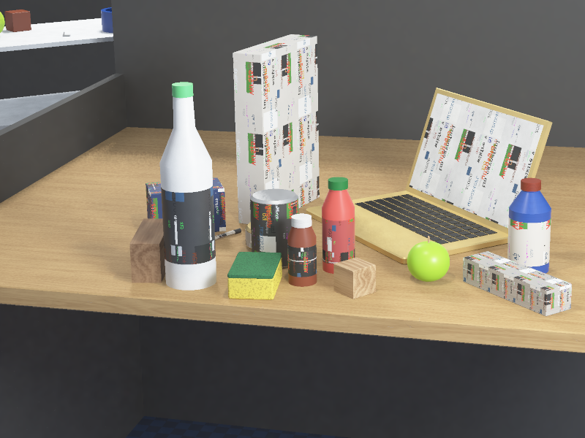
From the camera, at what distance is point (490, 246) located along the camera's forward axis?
2107mm

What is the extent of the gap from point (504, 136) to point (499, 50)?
55.5 cm

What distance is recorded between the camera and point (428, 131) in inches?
92.87

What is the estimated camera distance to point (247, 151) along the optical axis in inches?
87.01

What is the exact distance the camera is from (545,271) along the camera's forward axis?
1.985 metres

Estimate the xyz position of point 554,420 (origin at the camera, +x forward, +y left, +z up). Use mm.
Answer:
(2897, -574, -443)

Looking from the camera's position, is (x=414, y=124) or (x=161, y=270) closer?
(x=161, y=270)

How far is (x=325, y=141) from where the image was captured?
2799mm

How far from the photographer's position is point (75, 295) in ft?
6.407

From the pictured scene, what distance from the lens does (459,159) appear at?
2.271 meters

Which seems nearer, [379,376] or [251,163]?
[251,163]

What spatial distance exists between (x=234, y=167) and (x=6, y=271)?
679mm

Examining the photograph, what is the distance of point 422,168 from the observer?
2356mm

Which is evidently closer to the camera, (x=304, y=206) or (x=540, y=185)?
(x=540, y=185)

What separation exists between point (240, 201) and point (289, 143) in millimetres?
132

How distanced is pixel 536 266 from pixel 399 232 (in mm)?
265

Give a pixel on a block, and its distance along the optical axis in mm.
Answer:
(148,252), 1968 mm

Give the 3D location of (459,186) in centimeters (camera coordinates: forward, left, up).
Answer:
(225.8, -28.5, 5.6)

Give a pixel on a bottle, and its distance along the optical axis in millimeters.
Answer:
[187,200], 1908 millimeters
